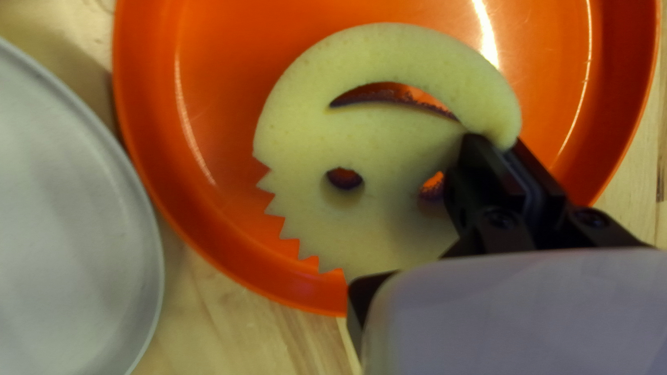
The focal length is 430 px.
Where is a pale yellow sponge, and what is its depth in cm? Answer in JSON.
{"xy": [372, 230], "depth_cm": 16.6}
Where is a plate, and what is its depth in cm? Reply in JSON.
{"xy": [230, 3], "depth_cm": 19.2}
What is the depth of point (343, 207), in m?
0.163
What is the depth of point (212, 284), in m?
0.246
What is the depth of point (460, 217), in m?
0.136
